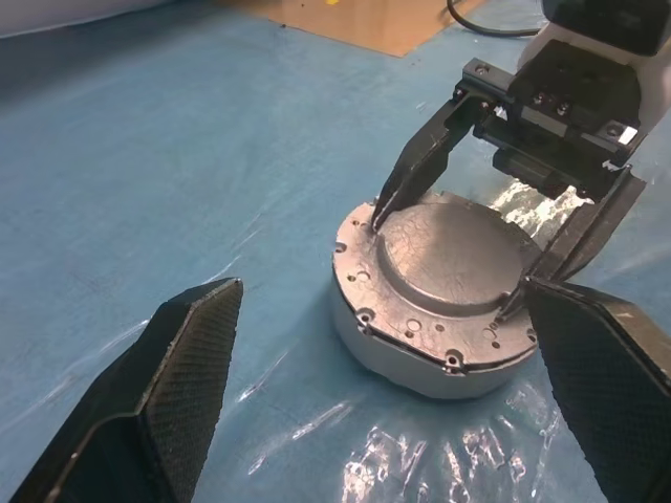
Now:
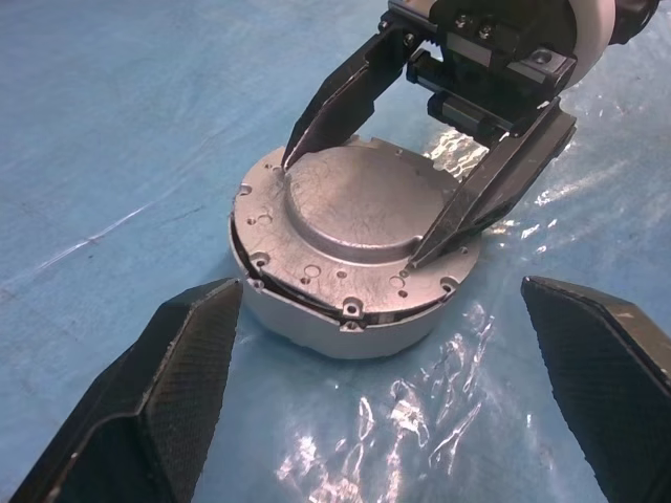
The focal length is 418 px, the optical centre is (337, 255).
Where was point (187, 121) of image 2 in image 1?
[241, 195]
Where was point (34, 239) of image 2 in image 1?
[100, 317]
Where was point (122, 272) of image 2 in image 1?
hidden
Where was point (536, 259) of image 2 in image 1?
hidden
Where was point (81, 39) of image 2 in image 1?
[144, 114]
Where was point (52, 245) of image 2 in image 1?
[117, 324]
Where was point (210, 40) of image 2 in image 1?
[261, 112]
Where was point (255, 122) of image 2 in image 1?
[305, 195]
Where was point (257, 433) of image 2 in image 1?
out of view
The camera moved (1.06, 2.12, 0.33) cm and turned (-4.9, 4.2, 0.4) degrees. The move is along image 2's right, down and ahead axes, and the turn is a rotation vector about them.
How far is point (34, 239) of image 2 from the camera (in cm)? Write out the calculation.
In image 1: (100, 317)
Lens distortion: too large to triangulate
Depth by eye ≈ 18.5 cm
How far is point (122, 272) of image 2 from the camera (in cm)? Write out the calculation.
In image 1: hidden, so can't triangulate
Depth by eye ≈ 17.7 cm
